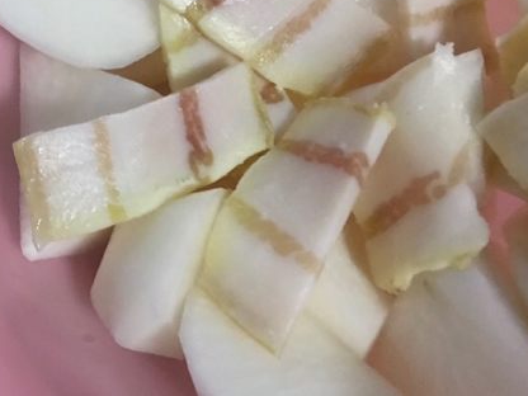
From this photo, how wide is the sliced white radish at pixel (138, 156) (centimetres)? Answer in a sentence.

A gripper closing on the sliced white radish at pixel (138, 156) needs an opening of about 2.4 cm.

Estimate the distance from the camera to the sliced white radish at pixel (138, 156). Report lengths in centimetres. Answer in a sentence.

From the lens, the sliced white radish at pixel (138, 156) is about 38.2 cm away.

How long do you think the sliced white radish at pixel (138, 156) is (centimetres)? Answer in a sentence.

The maximum extent of the sliced white radish at pixel (138, 156) is roughly 6.2 cm.

